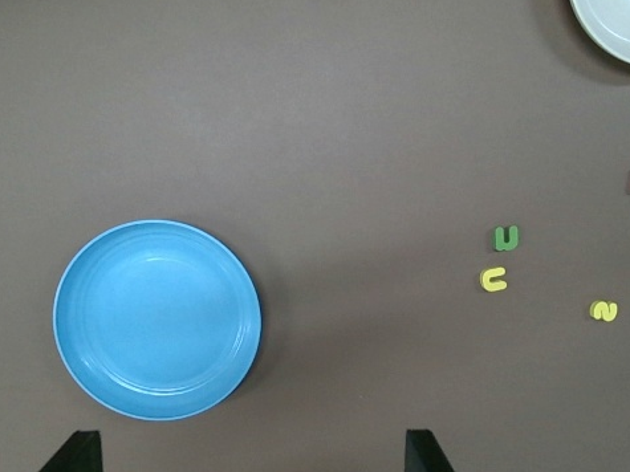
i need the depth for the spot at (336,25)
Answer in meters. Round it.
0.49
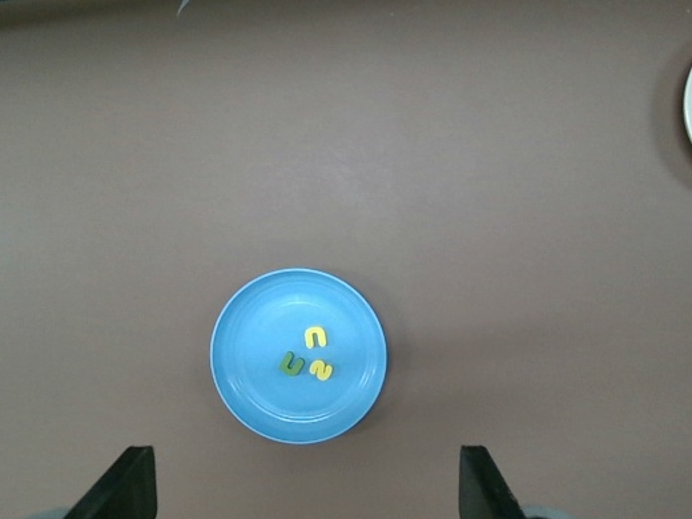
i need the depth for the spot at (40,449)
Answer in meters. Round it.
0.62
